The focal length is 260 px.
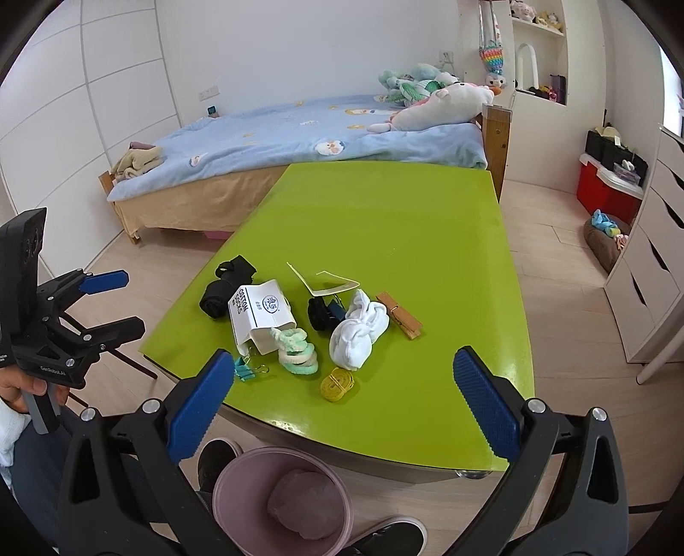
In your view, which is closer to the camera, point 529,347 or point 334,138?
point 529,347

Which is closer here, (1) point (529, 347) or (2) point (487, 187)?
(1) point (529, 347)

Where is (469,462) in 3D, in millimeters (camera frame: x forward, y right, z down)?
(148, 99, 143)

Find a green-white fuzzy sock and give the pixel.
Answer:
(297, 349)

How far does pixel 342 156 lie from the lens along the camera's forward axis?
616 millimetres

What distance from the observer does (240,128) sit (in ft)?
4.235

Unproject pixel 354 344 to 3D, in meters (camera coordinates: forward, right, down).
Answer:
(0.205, 0.010, 0.054)

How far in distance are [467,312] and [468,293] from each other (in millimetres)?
29

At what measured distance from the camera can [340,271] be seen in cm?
32.4

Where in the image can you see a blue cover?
[299,133]

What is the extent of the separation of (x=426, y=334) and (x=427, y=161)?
0.469 metres

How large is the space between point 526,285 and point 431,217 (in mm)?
609

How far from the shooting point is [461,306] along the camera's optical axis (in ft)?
0.864

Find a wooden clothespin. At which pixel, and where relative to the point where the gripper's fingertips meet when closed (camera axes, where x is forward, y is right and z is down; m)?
[400,315], offset (0.117, 0.055, 0.000)

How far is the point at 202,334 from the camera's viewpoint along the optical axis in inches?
10.78

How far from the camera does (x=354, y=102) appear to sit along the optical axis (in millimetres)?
1360

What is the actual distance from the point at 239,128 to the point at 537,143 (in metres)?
1.773

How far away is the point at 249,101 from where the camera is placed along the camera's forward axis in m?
1.627

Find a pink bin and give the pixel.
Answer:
(282, 501)

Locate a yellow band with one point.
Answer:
[337,384]

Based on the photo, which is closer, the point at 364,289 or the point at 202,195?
the point at 364,289

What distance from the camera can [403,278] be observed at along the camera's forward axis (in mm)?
303

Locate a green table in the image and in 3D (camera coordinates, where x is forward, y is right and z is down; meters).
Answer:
[385,223], at (0.390, 0.066, -0.082)
